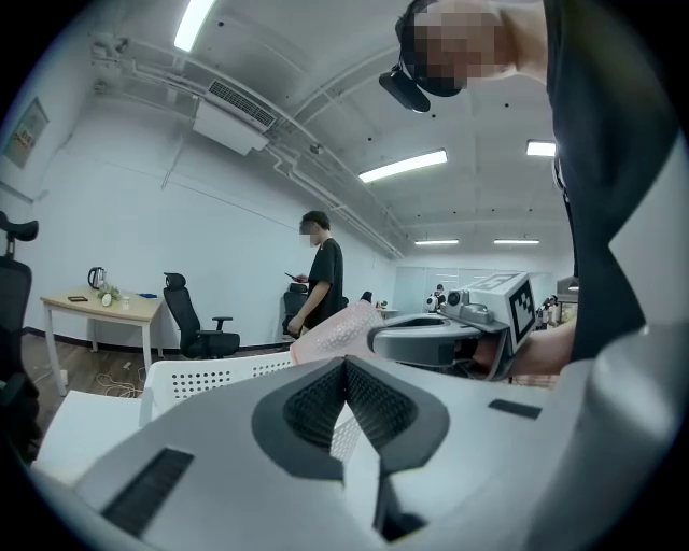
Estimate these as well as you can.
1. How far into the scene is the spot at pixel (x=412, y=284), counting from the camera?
approx. 5.46 m
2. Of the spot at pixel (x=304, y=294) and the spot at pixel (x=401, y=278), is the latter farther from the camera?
yep
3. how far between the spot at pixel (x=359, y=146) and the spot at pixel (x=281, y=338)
approx. 3.67 m
